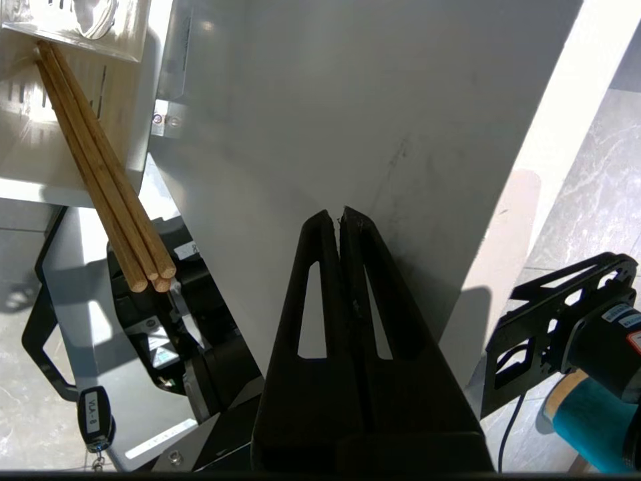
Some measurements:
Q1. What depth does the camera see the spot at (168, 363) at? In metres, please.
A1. The spot at (168, 363) sits about 0.720 m away.

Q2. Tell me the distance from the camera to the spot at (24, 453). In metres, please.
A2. About 0.979 m from the camera.

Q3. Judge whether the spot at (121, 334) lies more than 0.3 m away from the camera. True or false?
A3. True.

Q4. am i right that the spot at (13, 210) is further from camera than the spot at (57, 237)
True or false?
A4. True.

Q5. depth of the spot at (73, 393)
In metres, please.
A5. Its depth is about 0.676 m.

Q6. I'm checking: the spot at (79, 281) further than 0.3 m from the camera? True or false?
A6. True.

